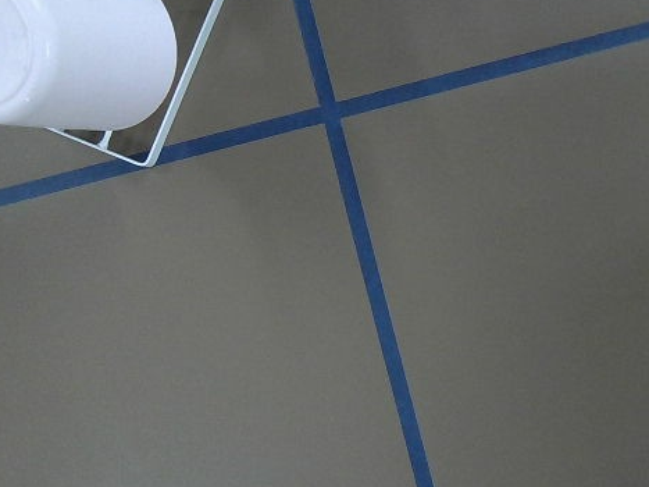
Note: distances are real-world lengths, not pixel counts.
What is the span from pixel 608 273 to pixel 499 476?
0.14 meters

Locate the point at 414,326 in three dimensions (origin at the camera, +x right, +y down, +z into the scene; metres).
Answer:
(0.054, 0.050, 0.390)

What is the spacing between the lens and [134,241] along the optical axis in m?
0.39

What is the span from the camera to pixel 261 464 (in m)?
0.40

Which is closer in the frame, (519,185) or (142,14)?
(142,14)

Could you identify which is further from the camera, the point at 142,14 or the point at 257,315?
the point at 257,315

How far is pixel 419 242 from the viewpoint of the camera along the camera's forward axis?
38.7 centimetres

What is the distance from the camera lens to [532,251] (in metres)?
0.39

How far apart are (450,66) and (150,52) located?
0.595 feet

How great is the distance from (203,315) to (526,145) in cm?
21.8

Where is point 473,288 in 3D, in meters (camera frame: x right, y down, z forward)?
(0.089, 0.027, 0.388)

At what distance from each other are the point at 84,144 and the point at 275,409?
19.7 centimetres

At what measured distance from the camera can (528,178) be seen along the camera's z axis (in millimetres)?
382

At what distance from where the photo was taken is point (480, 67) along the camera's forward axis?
378mm

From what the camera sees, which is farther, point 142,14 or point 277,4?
point 277,4

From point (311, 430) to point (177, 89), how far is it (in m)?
0.22

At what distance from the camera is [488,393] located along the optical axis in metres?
0.39

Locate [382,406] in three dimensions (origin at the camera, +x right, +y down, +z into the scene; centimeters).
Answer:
(3.5, 9.9, 39.4)

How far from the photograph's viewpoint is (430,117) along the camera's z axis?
1.251 feet

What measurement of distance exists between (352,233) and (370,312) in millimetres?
49

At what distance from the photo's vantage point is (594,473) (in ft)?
1.29
